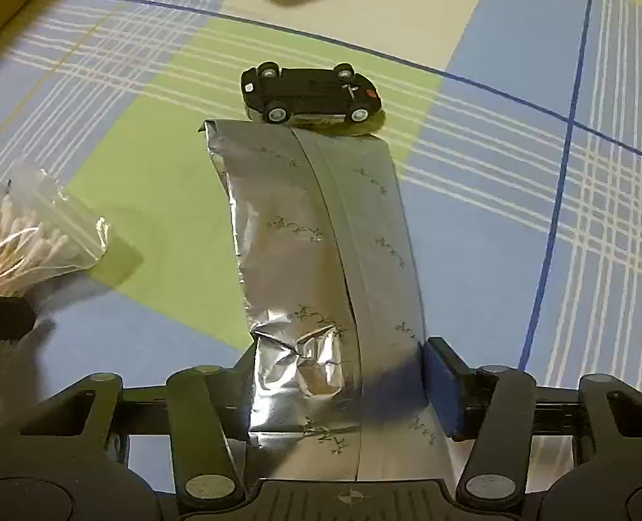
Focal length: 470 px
The overturned toy car at pixel (311, 94) has a depth from the camera of 0.210 m.
Compared with the long foil pouch at pixel (325, 253), the point at (490, 342) is farther from the lens by 0.056 m.
The estimated distance from the long foil pouch at pixel (325, 253) to the overturned toy car at pixel (311, 94) is 0.114 m.
